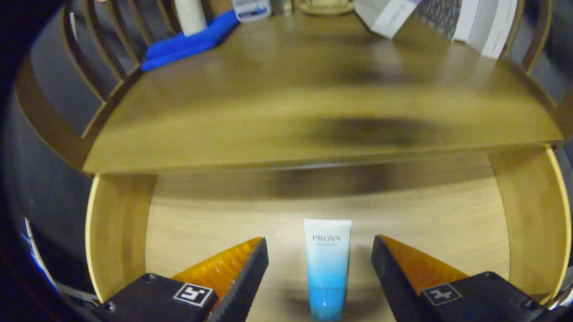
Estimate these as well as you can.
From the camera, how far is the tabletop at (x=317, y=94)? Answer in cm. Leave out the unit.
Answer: 15
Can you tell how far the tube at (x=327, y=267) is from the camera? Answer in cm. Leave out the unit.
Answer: 16
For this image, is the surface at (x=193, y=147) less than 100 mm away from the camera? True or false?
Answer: False.
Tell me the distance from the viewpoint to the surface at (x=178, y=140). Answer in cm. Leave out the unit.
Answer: 15
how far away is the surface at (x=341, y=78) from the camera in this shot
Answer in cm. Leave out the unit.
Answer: 15
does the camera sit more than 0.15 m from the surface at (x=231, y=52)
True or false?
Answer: True.
